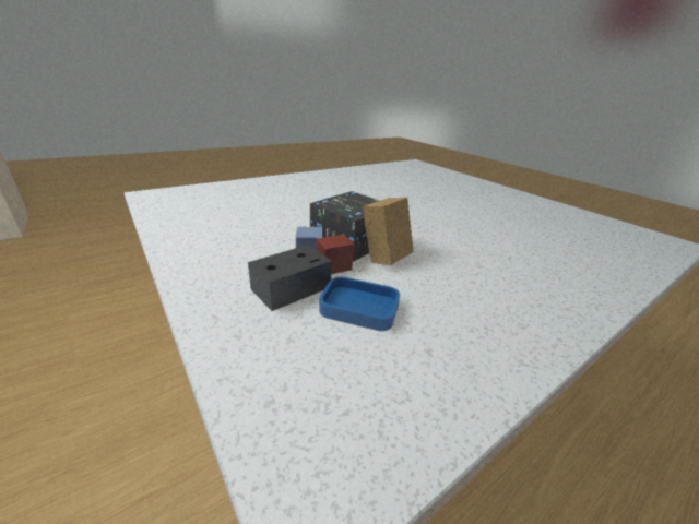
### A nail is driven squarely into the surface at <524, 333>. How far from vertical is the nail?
0 degrees

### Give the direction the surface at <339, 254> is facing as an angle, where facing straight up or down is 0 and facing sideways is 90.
90 degrees

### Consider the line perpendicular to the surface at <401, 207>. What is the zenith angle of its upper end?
73 degrees

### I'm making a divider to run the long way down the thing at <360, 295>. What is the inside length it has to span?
9.3 cm

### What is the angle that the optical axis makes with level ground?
29 degrees

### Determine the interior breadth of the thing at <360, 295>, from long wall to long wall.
6.7 cm

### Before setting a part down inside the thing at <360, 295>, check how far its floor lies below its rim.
1.6 cm

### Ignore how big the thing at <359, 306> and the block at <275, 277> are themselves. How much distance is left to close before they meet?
0.6 cm

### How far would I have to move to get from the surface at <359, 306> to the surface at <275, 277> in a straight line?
12.0 cm

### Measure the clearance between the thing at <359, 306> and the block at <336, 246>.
3.8 cm

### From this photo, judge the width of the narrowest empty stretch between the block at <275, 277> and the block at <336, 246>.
1.2 cm

